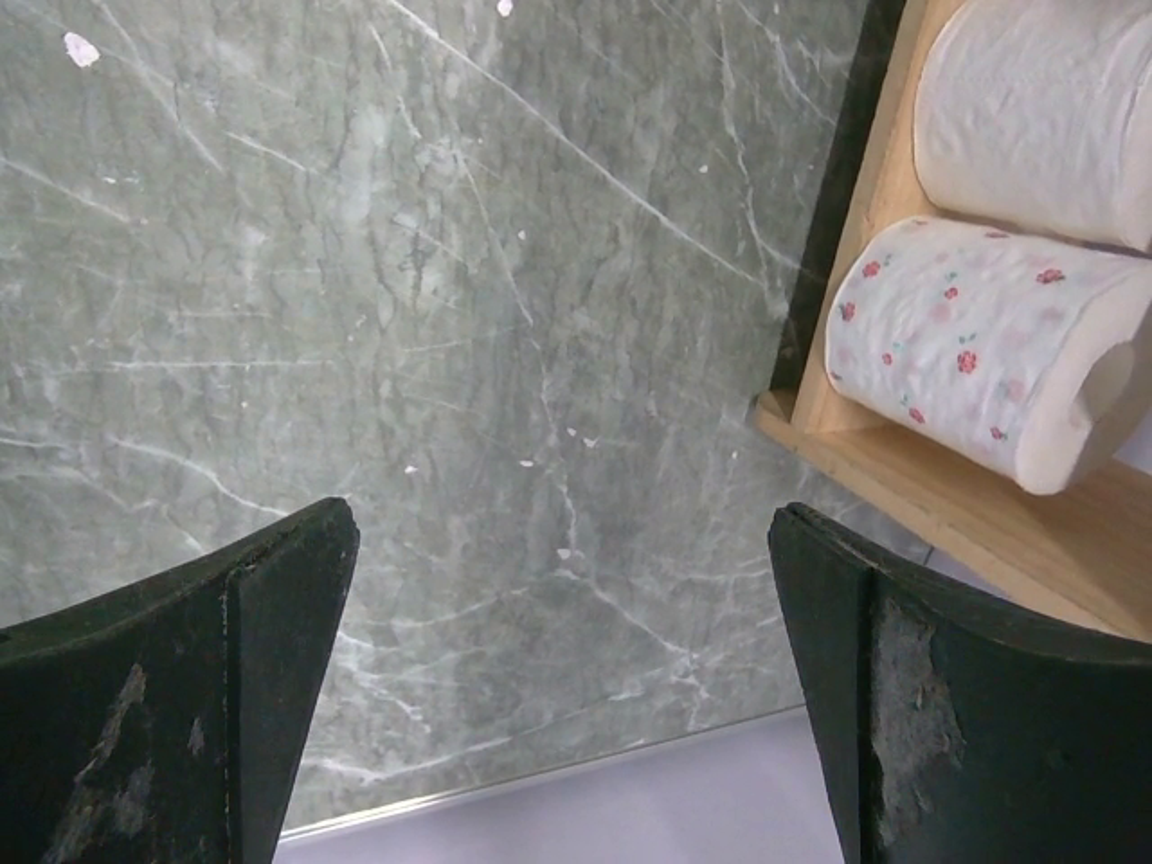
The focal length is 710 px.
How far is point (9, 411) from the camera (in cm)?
28.1
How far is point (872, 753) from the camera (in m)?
0.101
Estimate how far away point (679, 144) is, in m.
0.365
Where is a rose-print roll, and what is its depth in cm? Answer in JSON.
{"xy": [1001, 342], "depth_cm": 29.4}
